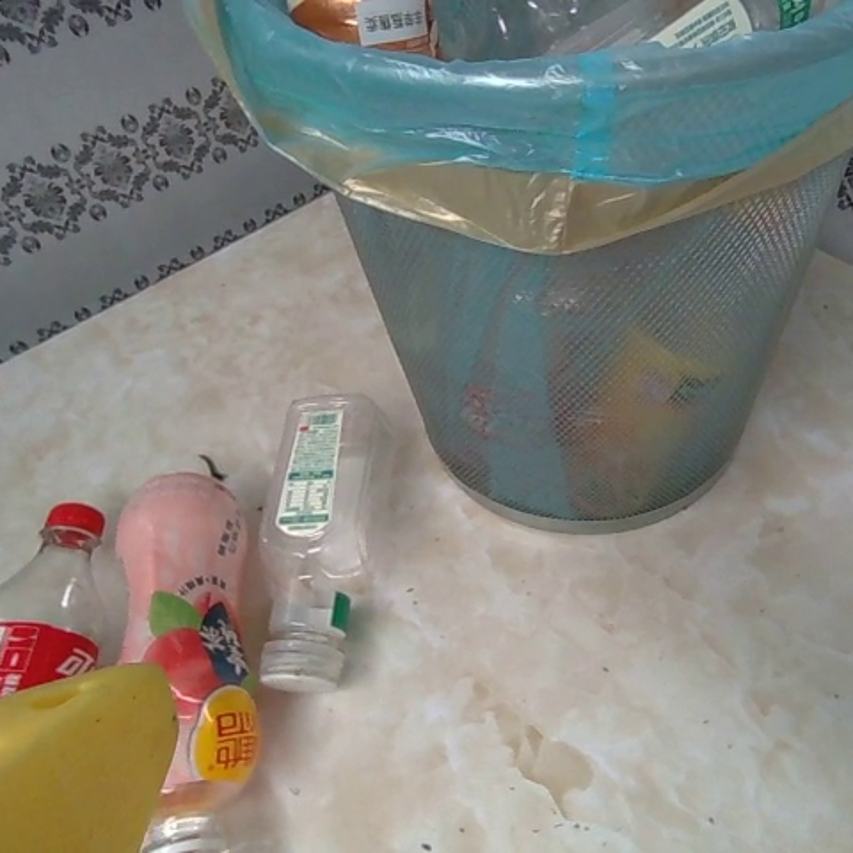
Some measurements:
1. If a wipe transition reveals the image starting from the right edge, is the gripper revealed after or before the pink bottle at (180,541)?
Before.
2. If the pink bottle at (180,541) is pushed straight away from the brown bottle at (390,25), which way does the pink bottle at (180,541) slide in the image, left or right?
Left.
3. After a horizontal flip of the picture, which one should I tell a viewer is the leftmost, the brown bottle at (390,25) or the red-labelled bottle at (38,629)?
The brown bottle.
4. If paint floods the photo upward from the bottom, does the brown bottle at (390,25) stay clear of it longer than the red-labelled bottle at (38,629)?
Yes.
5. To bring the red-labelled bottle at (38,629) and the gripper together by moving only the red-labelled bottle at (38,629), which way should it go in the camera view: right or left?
Right.
